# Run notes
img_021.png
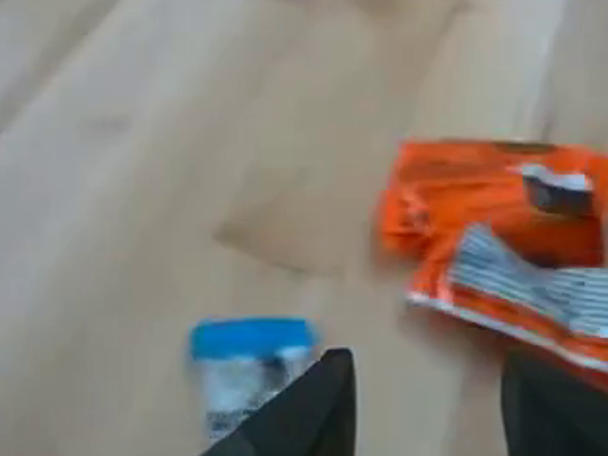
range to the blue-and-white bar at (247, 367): 0.174m.
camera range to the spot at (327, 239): 0.208m.
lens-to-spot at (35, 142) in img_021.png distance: 0.233m.
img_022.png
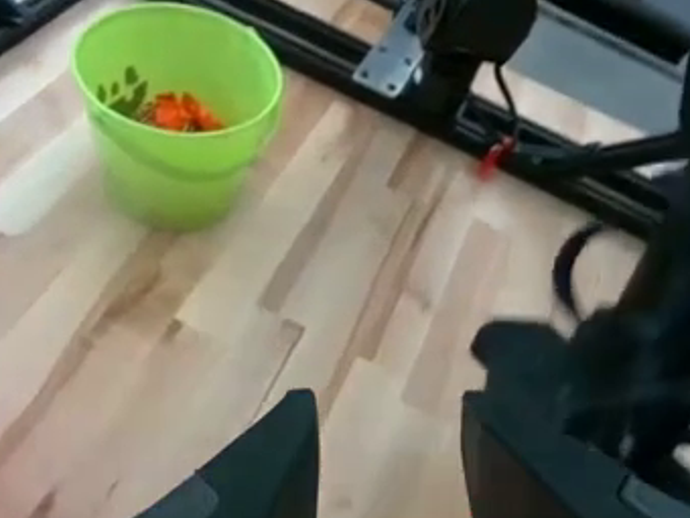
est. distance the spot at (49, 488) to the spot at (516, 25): 0.521m.
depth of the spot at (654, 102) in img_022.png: 2.544m.
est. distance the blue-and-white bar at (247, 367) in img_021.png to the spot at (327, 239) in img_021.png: 0.054m.
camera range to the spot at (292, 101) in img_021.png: 0.245m.
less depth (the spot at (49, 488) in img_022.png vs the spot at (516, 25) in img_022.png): The spot at (49, 488) in img_022.png.
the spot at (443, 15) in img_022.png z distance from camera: 0.624m.
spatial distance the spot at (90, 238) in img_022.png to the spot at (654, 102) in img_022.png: 2.524m.
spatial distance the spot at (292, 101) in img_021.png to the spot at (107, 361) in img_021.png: 0.117m.
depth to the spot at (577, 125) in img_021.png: 0.239m.
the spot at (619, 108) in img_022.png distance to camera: 2.438m.
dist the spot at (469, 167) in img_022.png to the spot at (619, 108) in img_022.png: 2.020m.
